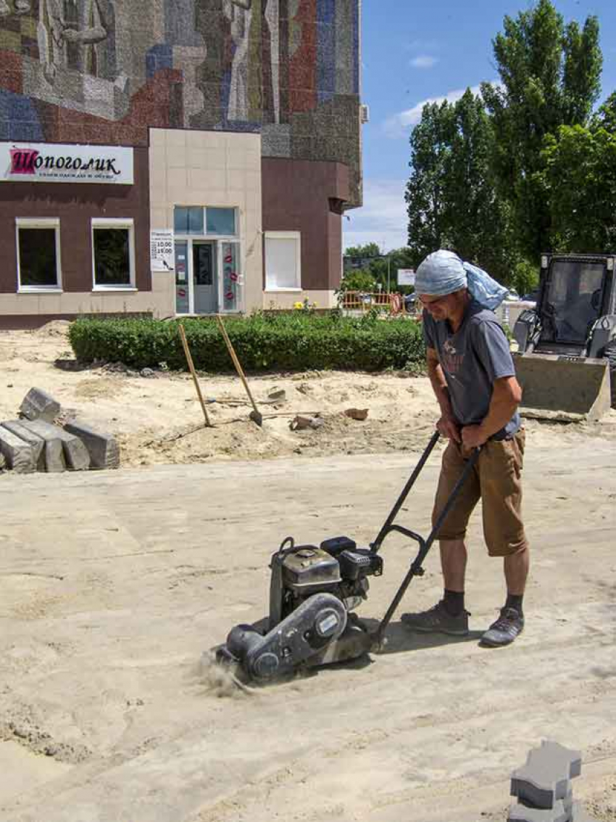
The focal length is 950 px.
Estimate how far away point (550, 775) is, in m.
3.043
